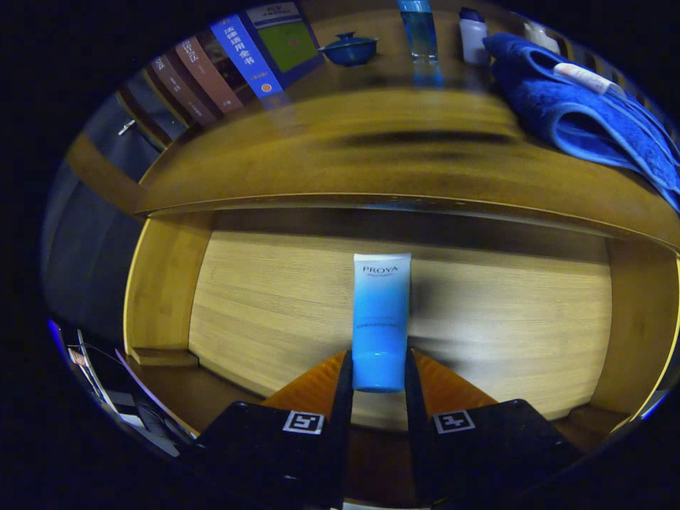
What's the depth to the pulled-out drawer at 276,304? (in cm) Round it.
22 centimetres
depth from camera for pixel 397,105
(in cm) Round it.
11 centimetres
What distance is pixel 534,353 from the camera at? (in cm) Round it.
13 centimetres
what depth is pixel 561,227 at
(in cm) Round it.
6 centimetres
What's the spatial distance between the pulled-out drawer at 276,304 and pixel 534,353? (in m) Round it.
0.25 metres
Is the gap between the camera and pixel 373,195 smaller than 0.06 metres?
No
